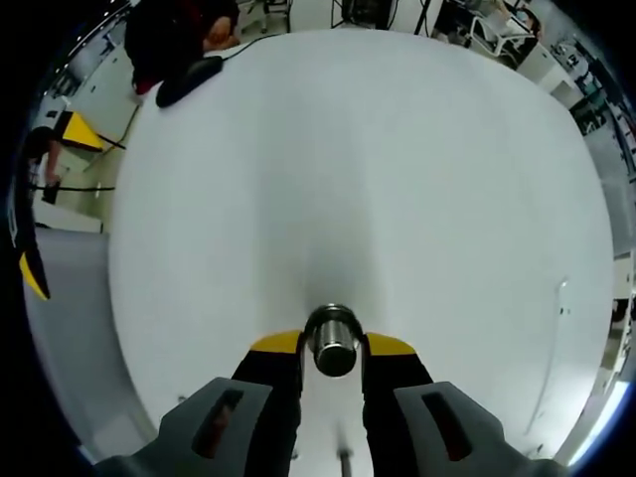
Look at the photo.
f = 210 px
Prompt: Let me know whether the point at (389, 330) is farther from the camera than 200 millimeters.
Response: No

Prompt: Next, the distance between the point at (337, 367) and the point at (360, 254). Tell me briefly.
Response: The distance from the point at (337, 367) to the point at (360, 254) is 87 millimeters.

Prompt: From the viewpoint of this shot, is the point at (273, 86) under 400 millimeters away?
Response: Yes

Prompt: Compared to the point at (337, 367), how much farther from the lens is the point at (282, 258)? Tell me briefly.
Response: Relative to the point at (337, 367), the point at (282, 258) is further back by 72 millimeters.

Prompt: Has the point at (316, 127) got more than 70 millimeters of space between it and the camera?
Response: Yes

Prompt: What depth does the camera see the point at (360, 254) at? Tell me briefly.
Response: Seen from the camera, the point at (360, 254) lies at a depth of 153 millimeters.

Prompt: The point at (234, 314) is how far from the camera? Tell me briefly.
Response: Seen from the camera, the point at (234, 314) lies at a depth of 148 millimeters.

